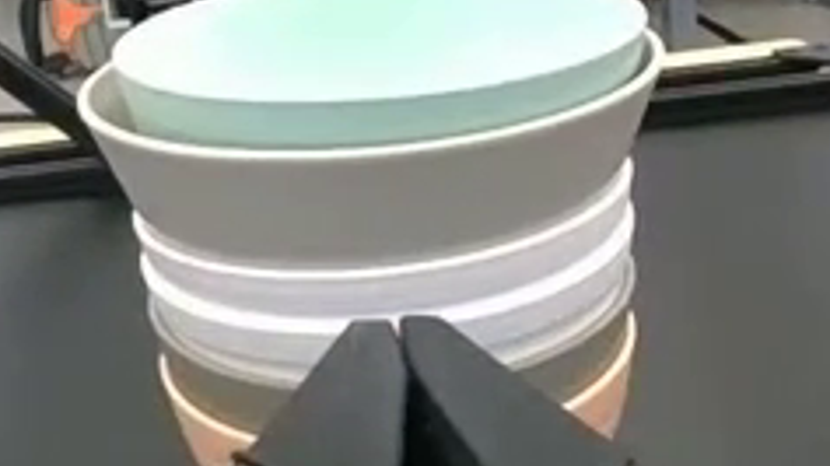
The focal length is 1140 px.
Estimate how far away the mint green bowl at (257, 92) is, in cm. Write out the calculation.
Actual span ≈ 13.6 cm
Edge pixels: (118, 75), (642, 40)
Apparent span = √((642 - 118)² + (75 - 40)²) = 525 px
Distance from the camera = focal length · actual span / apparent span = 1140 · 13.6 / 525 = 29.5 cm
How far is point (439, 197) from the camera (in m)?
0.279
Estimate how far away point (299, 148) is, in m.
0.279
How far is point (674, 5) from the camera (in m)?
2.937
